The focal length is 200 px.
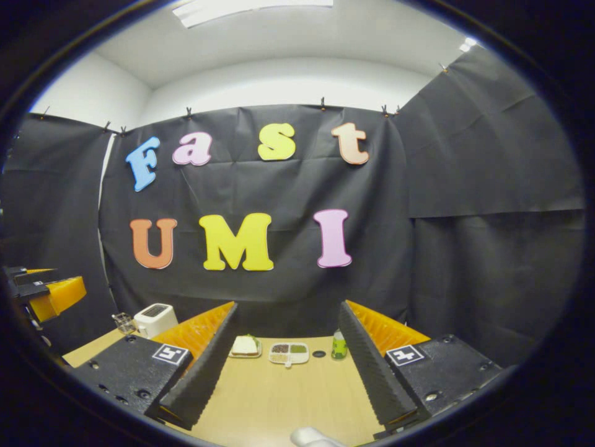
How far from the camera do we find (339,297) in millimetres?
942

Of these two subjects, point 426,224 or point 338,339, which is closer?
point 338,339

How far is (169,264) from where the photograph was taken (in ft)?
2.834

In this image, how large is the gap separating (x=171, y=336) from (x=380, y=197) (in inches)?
41.99

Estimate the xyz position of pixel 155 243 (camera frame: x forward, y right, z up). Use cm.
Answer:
(87.1, -75.5, -11.8)

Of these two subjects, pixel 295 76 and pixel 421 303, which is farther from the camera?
pixel 295 76

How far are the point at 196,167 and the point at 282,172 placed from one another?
1.555ft

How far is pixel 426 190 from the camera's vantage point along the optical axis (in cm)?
82.4

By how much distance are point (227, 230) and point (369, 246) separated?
0.723 meters

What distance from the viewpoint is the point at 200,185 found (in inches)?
36.90

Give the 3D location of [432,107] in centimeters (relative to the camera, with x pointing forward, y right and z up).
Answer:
(65.2, 68.0, 65.6)

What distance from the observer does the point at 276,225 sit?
3.154ft

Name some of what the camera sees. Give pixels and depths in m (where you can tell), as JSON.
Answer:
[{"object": "light wooden bench", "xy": [275, 397]}, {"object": "white wall", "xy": [287, 84], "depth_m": 1.083}]

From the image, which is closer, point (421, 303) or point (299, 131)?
point (421, 303)

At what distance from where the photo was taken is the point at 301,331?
3.013 feet

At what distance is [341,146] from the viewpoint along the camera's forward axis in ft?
3.295

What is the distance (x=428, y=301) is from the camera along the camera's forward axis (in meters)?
0.738

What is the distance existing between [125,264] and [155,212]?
417mm
